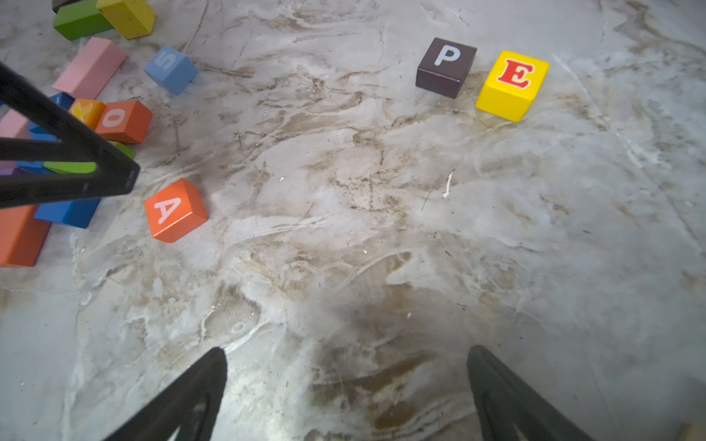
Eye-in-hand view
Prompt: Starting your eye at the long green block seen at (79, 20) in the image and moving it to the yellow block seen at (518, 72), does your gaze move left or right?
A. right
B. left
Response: A.

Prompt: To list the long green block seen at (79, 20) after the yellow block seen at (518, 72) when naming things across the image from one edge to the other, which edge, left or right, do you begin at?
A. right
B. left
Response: A.

